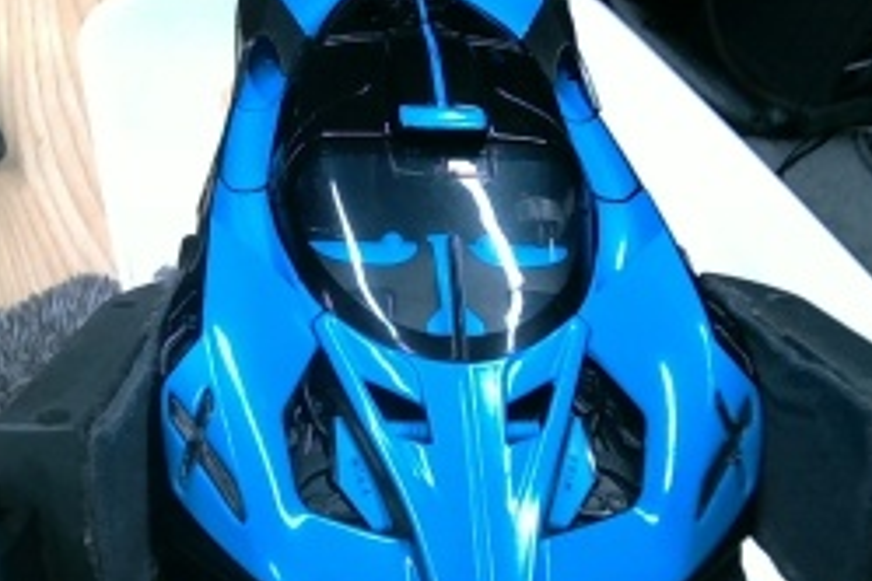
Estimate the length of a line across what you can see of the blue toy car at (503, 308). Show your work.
Physical span ≈ 5.8 cm
Edges: (171, 295), (714, 317)
Span in the image = √((714 - 171)² + (317 - 295)²) = 543 px
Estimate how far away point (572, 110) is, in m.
0.090
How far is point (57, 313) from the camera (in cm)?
23.2
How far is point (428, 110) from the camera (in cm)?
8.6
